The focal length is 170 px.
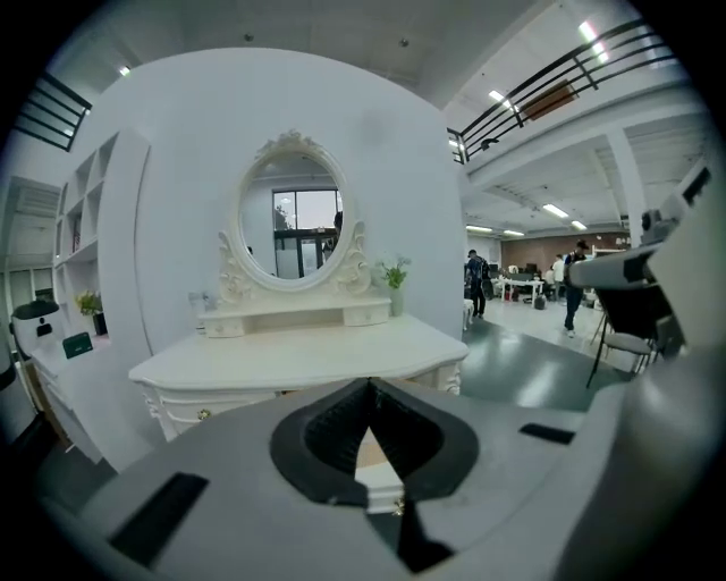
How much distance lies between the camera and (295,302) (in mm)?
657

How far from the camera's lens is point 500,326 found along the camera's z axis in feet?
7.79

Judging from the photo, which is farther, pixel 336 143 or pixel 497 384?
pixel 497 384

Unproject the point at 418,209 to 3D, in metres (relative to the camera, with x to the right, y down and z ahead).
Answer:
(0.265, -0.417, 0.794)

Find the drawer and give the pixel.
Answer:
[374,455]

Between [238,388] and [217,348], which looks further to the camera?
[217,348]

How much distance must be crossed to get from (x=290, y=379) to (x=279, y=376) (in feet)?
0.10

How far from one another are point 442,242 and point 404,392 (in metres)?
0.92

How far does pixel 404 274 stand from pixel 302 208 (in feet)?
1.75

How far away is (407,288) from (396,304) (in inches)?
5.59

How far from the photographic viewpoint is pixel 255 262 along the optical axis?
0.65 m

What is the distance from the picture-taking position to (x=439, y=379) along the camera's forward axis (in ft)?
1.38

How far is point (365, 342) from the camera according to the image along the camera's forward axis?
499mm

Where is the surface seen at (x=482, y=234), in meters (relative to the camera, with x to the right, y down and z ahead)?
(3.237, -1.587, 4.045)

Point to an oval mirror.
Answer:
(290, 217)

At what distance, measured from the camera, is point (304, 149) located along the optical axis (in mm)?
596

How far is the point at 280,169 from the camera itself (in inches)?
24.84

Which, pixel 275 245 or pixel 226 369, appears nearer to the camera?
pixel 226 369

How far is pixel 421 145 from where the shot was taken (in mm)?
755
